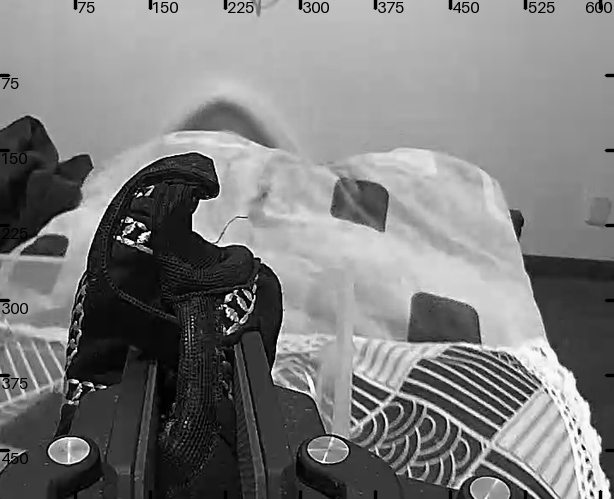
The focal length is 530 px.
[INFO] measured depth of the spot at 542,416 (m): 0.28
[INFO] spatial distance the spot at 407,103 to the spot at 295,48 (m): 0.37
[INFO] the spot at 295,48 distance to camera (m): 1.46
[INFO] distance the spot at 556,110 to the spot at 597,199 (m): 0.36
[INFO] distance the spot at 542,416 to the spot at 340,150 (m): 1.38
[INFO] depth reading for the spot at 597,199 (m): 1.63
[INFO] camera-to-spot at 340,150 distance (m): 1.60
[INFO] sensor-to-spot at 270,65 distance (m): 1.48
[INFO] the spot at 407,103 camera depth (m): 1.52
